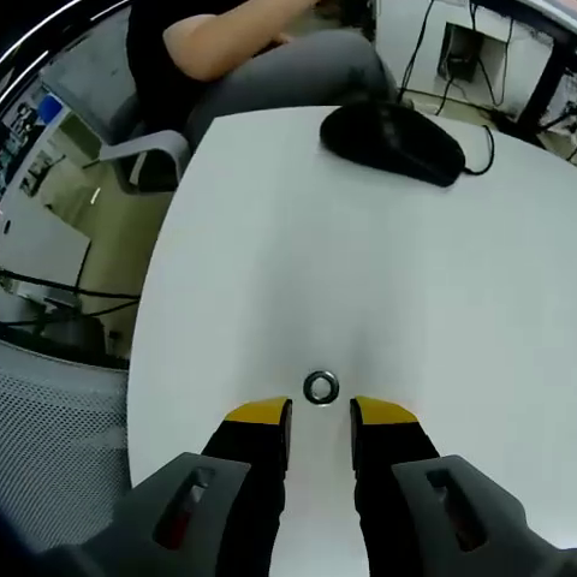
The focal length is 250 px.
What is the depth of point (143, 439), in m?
0.13
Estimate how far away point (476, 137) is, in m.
0.17
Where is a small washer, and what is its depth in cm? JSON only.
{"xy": [320, 387], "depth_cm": 13.3}
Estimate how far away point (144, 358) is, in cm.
15.0
